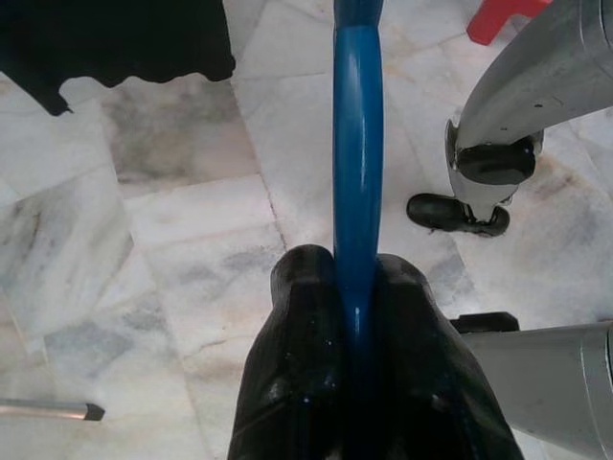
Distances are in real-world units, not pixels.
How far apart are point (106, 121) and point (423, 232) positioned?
753 mm

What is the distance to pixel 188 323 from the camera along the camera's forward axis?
78.8 cm

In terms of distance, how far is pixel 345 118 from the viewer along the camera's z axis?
7.6 cm

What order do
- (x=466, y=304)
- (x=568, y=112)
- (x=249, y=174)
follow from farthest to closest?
(x=249, y=174) > (x=466, y=304) > (x=568, y=112)

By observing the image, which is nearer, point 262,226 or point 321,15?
point 262,226

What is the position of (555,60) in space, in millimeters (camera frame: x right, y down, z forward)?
(175, -123, 280)

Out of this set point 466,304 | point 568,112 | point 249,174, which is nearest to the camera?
point 568,112

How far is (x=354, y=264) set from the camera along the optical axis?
0.076 meters

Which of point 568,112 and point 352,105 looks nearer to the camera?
point 352,105

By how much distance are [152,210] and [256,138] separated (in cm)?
27.3

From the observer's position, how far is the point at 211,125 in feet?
2.857

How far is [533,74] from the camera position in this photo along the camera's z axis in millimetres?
300

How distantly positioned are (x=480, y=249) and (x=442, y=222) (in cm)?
9.6

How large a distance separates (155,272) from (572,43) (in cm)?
77.7

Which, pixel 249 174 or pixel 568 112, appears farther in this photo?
pixel 249 174

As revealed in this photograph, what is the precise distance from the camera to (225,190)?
836mm

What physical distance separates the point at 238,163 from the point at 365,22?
0.796m

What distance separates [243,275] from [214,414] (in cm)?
27.1

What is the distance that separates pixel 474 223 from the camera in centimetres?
72.2

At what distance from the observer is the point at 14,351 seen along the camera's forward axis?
0.813 m

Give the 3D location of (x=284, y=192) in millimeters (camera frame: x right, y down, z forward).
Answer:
(-56, -81, 822)

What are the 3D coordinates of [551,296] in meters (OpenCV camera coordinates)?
(0.447, 0.122, 0.728)

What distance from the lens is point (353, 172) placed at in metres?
0.075
